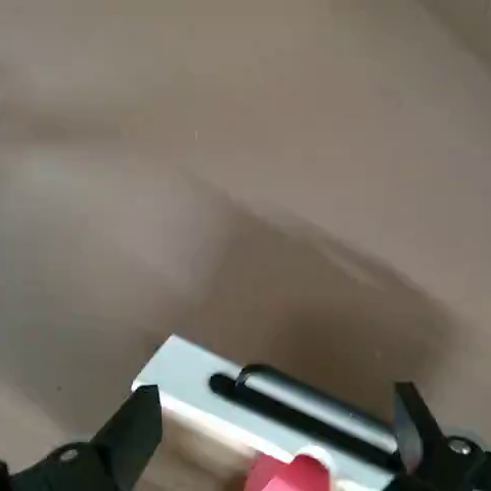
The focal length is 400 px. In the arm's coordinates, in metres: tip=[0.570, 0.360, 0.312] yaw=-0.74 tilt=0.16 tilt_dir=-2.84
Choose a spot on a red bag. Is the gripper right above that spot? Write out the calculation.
Red bag: at (291, 477)
Going straight down, the gripper lands at: (317, 227)
Gap right in the picture: about -0.012 m
Gap up in the picture: about -0.169 m
Picture right, in the arm's axes = (cos(yaw), sin(yaw)) = (cos(-0.74), sin(-0.74)) = (0.738, -0.674)
Picture up, in the arm's axes = (-sin(yaw), cos(yaw)) = (0.674, 0.738)
Move = gap right * picture right + gap up * picture up = -0.012 * (0.738, -0.674) + (-0.169) * (0.674, 0.738) = (-0.123, -0.117) m
Goal = tip + move = (0.570, 0.360) + (-0.123, -0.117) = (0.447, 0.243) m
Length of the move = sqrt((-0.123)^2 + (-0.117)^2) = 0.170 m
Lined up (within 0.02 m)? 0.170 >= 0.02, so no
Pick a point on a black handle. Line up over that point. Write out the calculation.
Black handle: at (302, 401)
Going straight down, the gripper lands at: (317, 227)
Gap right in the picture: about -0.006 m
Gap up in the picture: about -0.125 m
Picture right, in the arm's axes = (cos(yaw), sin(yaw)) = (cos(-0.74), sin(-0.74)) = (0.738, -0.674)
Picture up, in the arm's axes = (-sin(yaw), cos(yaw)) = (0.674, 0.738)
Move = gap right * picture right + gap up * picture up = -0.006 * (0.738, -0.674) + (-0.125) * (0.674, 0.738) = (-0.089, -0.088) m
Goal = tip + move = (0.570, 0.360) + (-0.089, -0.088) = (0.481, 0.272) m
Length of the move = sqrt((-0.089)^2 + (-0.088)^2) = 0.125 m
Lined up before the move (within 0.02 m)? 0.125 >= 0.02, so no
